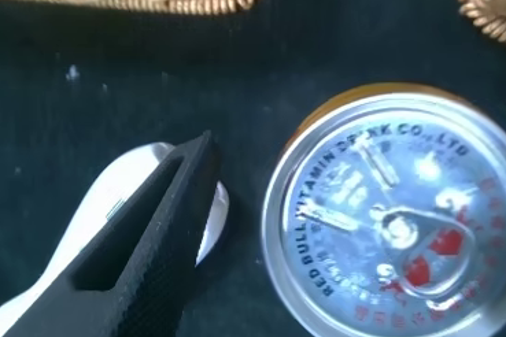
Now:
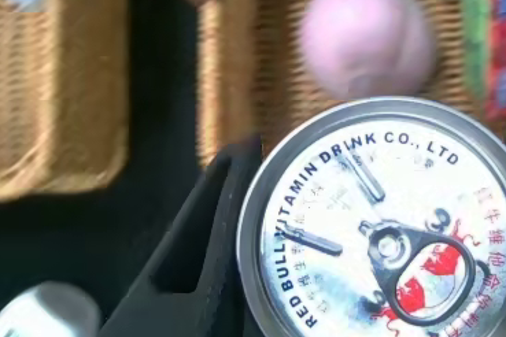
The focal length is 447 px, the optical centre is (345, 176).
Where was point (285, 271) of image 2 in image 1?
moved
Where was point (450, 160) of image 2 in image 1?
moved
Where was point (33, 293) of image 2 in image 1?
[151, 150]
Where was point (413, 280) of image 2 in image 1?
moved
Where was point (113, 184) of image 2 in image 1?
[257, 4]
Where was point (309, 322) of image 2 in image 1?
moved
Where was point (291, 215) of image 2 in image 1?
moved
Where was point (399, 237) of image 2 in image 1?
moved
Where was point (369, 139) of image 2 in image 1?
moved
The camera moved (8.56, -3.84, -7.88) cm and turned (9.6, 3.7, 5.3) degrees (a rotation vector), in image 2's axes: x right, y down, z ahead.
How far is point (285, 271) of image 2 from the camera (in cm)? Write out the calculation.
Match in image 1: it moved, so can't triangulate
Depth by eye ≈ 9.4 cm
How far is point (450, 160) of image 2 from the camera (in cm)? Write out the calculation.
Match in image 1: it moved, so can't triangulate
Depth by eye ≈ 9.5 cm
